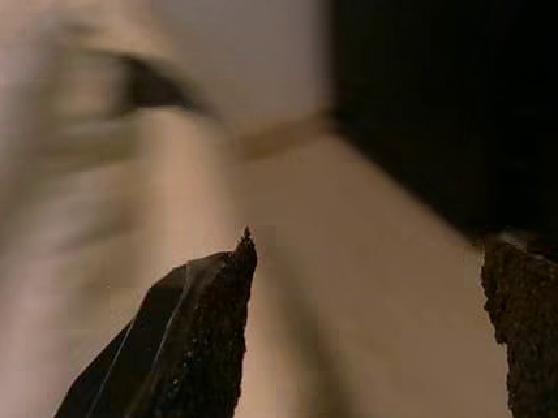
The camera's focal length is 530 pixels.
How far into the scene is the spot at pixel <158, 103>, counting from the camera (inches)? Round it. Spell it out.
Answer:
thirteen inches
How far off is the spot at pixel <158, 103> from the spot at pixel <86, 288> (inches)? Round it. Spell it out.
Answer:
seven inches
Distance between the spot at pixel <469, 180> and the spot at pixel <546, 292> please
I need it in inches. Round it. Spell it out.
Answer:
thirty-two inches
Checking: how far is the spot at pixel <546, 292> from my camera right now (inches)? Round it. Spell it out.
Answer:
three inches
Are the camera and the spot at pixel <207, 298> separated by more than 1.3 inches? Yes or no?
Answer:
yes
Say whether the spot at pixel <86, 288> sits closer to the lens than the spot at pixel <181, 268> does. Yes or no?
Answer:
no
